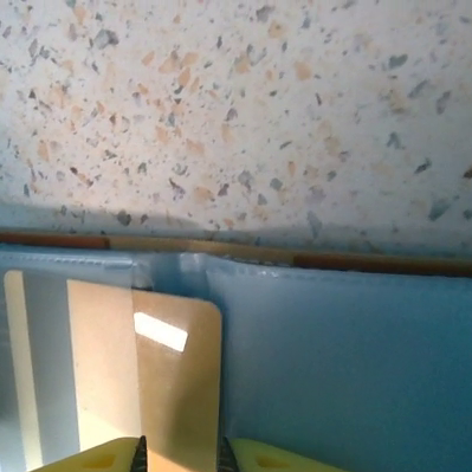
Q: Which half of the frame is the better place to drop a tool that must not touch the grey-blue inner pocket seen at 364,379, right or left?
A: Left
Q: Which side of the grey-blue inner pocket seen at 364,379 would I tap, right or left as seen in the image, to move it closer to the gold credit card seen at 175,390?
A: Right
